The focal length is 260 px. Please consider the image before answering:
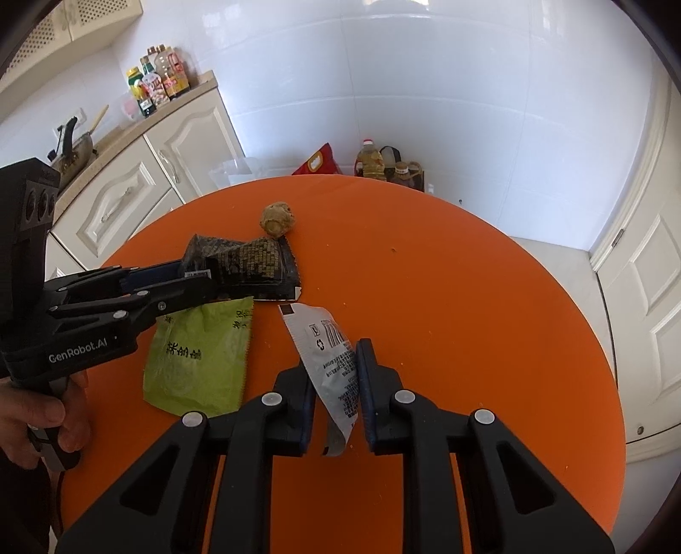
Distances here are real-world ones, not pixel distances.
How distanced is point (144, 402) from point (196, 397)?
0.05 metres

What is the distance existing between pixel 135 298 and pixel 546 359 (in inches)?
9.05

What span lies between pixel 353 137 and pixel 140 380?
1.02m

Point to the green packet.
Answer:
(200, 354)

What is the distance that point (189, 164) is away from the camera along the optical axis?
2.669ft

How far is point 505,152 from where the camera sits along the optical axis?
29.23 inches

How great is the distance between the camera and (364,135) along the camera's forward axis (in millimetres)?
897

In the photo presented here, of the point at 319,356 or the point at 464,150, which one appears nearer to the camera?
the point at 319,356

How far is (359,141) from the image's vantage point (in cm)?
92.2

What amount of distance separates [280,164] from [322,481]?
1.22m

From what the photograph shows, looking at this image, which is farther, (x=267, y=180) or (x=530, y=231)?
(x=530, y=231)

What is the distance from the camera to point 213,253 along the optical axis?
0.15 meters

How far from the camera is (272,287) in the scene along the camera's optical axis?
15.6 centimetres

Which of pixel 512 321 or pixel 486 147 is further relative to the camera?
pixel 486 147

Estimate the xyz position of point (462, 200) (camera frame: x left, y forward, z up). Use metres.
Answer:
(-0.553, 0.992, 0.347)

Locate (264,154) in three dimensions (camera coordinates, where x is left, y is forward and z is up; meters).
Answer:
(0.319, 1.076, 0.582)

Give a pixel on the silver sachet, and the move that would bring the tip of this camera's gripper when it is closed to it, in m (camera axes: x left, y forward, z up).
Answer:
(330, 358), offset (0.002, -0.031, 0.007)

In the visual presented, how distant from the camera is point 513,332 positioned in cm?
12.0

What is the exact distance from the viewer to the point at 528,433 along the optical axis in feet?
0.29
